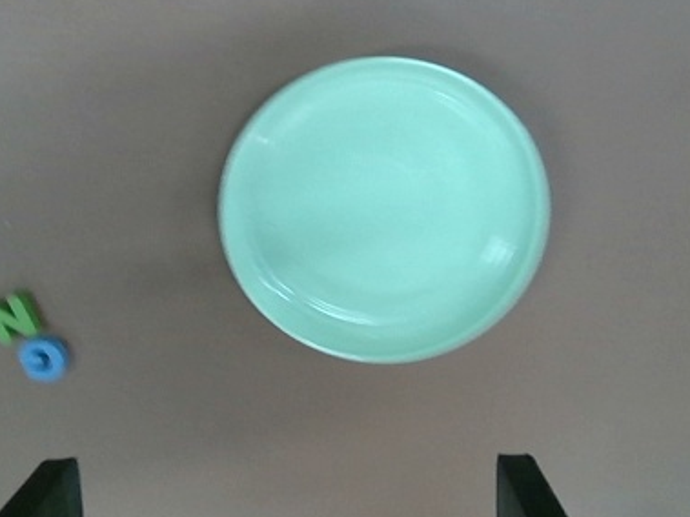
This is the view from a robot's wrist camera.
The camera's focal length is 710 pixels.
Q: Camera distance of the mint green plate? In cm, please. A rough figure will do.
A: It's about 45 centimetres away.
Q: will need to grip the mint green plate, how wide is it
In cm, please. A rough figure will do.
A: My estimate is 20 centimetres.
